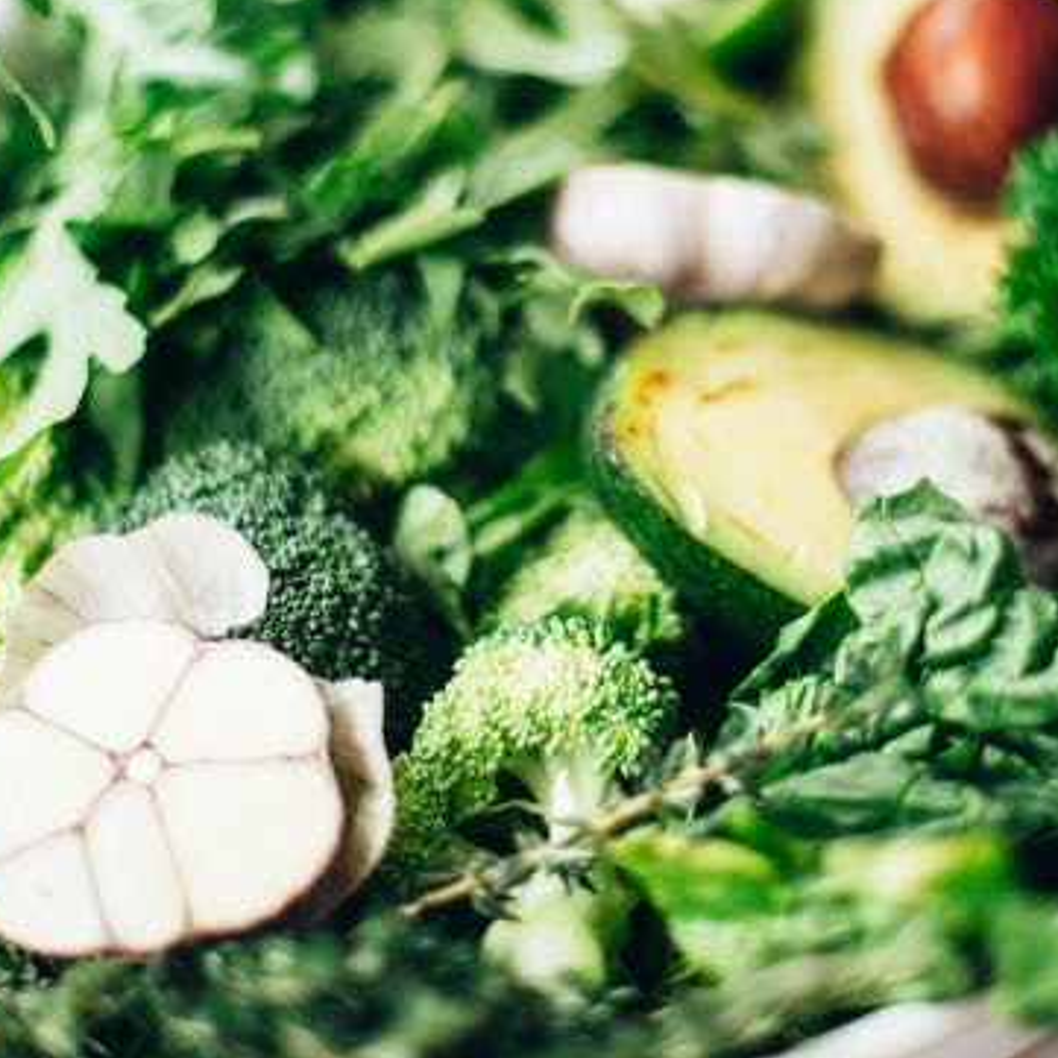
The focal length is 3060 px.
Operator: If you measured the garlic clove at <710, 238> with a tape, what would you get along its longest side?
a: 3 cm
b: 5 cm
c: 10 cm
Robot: b
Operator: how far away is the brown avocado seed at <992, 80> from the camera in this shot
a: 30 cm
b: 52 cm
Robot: b
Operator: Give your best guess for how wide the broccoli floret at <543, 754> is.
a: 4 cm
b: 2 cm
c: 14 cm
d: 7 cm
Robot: a
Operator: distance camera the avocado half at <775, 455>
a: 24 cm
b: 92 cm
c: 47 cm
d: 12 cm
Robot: c
